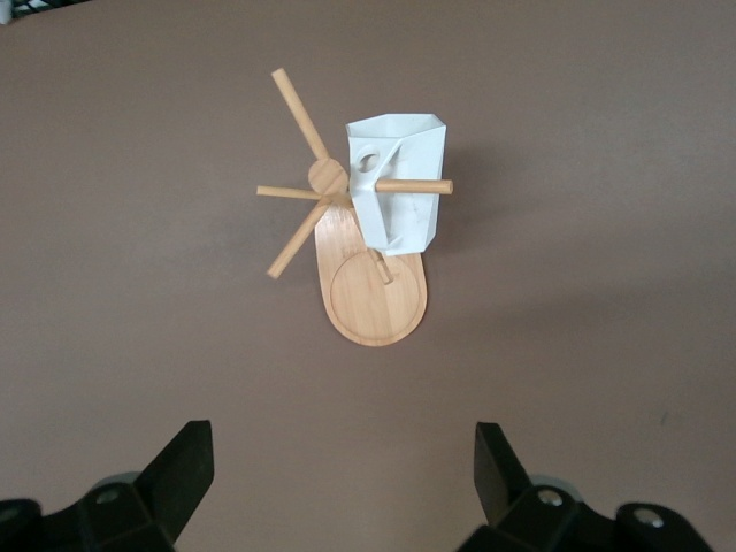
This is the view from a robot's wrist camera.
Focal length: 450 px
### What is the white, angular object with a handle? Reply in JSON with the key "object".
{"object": "mug"}

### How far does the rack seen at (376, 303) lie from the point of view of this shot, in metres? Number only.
0.597

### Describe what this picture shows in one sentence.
A white faceted mug hangs on a wooden mug rack standing on a plain brownish surface, with two dark gripper fingers visible at the bottom.

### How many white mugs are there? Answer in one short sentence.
There is one white mug.

